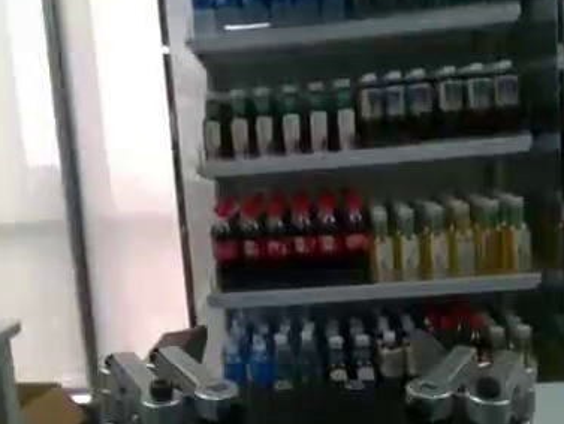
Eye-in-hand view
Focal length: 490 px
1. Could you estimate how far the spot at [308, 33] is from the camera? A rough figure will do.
4 ft
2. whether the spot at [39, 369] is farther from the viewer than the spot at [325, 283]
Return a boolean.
true
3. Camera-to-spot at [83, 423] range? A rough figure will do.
7 ft
